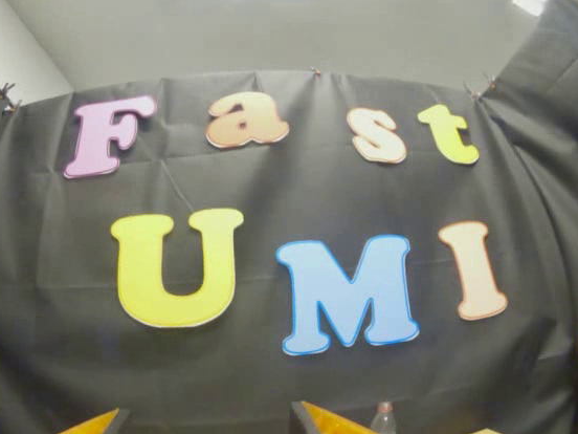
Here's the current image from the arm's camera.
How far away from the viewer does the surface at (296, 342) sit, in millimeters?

791mm

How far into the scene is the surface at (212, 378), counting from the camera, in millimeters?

717mm

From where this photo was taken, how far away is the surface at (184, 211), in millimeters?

883mm

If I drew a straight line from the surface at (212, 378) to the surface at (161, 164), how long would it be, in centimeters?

70.8cm

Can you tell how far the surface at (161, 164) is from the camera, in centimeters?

94.5cm

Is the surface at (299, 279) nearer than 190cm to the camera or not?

yep

